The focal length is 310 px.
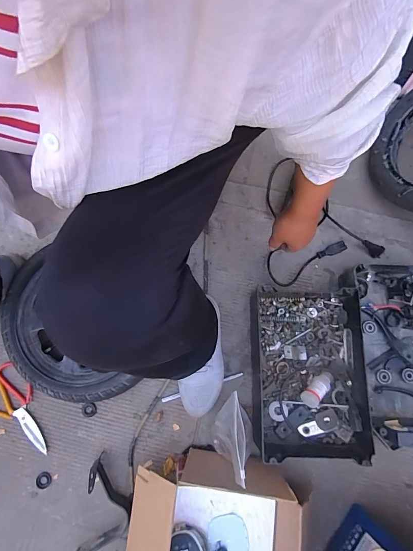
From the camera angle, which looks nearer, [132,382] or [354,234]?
[132,382]

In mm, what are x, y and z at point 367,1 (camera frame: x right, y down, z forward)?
(88, -150, 174)

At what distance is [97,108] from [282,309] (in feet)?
1.934

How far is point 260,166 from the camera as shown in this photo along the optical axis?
2.684 feet

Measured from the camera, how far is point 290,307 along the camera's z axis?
27.79 inches

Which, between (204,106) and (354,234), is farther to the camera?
(354,234)

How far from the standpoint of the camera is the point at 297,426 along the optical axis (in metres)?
0.663

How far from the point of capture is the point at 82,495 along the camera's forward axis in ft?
2.026

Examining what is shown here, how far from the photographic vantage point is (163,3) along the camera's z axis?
152mm

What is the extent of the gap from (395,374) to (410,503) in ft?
0.833

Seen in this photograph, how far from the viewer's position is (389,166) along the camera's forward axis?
75.8cm

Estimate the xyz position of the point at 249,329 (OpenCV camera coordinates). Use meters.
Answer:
(0.094, 0.122, 0.716)

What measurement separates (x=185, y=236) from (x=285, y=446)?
1.815 ft

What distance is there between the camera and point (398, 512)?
0.677 meters

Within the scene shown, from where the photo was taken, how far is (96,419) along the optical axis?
0.658 m

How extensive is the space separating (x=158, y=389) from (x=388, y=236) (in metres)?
0.660

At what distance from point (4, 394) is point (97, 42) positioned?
717 mm

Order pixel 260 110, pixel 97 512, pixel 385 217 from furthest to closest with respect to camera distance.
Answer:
pixel 385 217
pixel 97 512
pixel 260 110

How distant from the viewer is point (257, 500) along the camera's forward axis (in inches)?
24.77

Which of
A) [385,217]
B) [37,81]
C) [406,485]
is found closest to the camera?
[37,81]

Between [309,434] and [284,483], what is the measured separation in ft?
0.407

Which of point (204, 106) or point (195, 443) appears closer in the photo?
point (204, 106)

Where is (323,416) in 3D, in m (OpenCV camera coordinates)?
(0.237, 0.289, 0.659)
